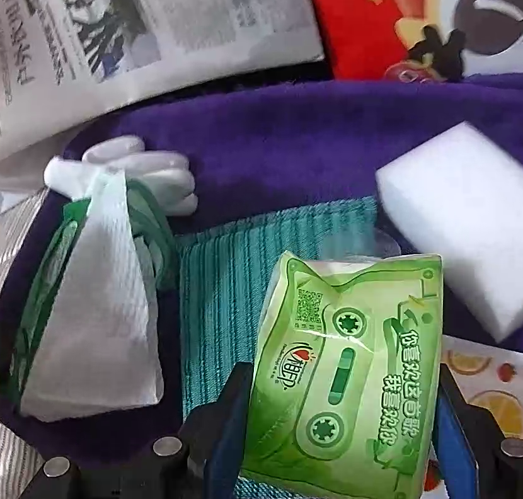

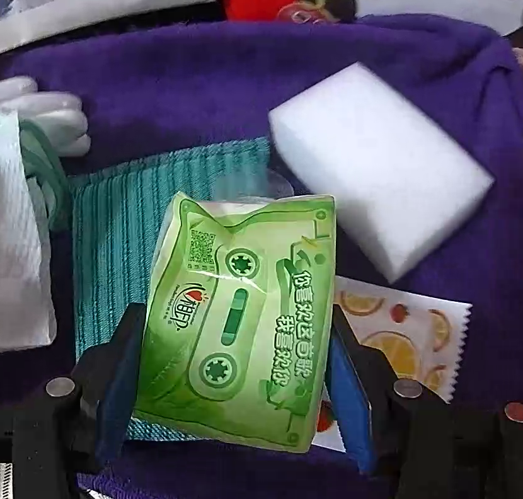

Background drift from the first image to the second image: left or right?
left

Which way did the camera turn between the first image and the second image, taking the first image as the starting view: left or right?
right

